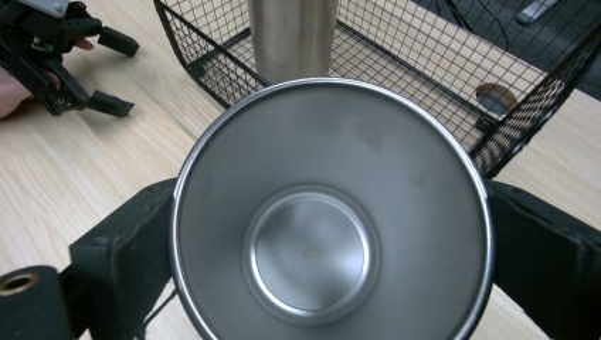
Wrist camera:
Where along the depth axis is the spot at pixel (85, 176), counting from the camera?
Options: 316 mm | 613 mm | 163 mm

316 mm

How far away from the viewer does the spot at pixel (564, 323) sit?
Options: 62 mm | 30 mm | 129 mm

62 mm

Depth estimate for the spot at pixel (401, 68), please.
Options: 768 mm | 392 mm

392 mm

I need to know which of the spot at pixel (322, 84) and the spot at pixel (81, 150) is farther from the camera.
Options: the spot at pixel (322, 84) | the spot at pixel (81, 150)

the spot at pixel (81, 150)

The spot at pixel (241, 20) and the spot at pixel (180, 204): which one is nearer to the camera?
Options: the spot at pixel (180, 204) | the spot at pixel (241, 20)

the spot at pixel (180, 204)

how far is the spot at pixel (180, 204) from the spot at pixel (564, 323) in real life
Options: 193 mm | 90 mm | 414 mm

90 mm

